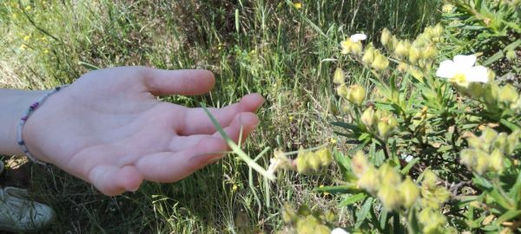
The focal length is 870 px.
Work out how far the white flower at (463, 71) is from the blade of grass at (237, 147). Give it in mm. Number only.

162

Work out how far the green leaf at (339, 189) is from the beaded bracelet at (26, 118). Give it in mm. Number only.

297

Work out how far the spot at (143, 84) is from the spot at (500, 110). Give it in mm. Number only.

304

Work out how far the spot at (129, 139) is from the spot at (394, 100). Give it in mm. Number only.

205

How much further from the camera does the beaded bracelet at (26, 118) appear to be than the green leaf at (339, 189)? Give it in mm. Number only.

162

depth from camera for the blade of grass at (237, 147)
Give it in mm. Number only.

605

